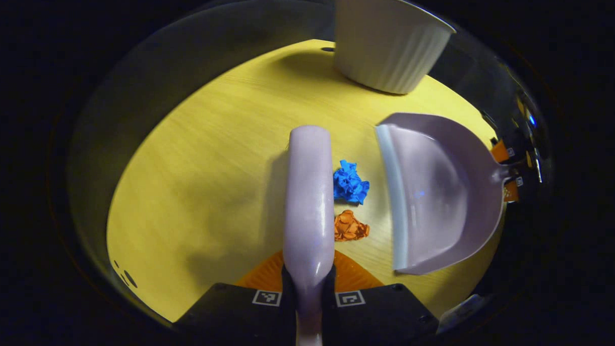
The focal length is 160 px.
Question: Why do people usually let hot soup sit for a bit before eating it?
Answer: So it doesn't burn their mouth

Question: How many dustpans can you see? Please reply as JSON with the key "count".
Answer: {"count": 1}

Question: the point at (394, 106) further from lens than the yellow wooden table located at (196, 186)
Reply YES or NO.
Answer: YES

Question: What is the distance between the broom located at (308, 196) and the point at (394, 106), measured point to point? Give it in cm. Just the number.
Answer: 21.8

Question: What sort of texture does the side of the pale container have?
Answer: Its side is ribbed with vertical ridges.

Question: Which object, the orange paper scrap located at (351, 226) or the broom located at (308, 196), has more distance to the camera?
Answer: orange paper scrap

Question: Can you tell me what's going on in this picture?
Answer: A gripper holds a pale lilac handle over a yellow wooden surface, with crumpled blue and orange scraps, a lilac dustpan and a pale container nearby.

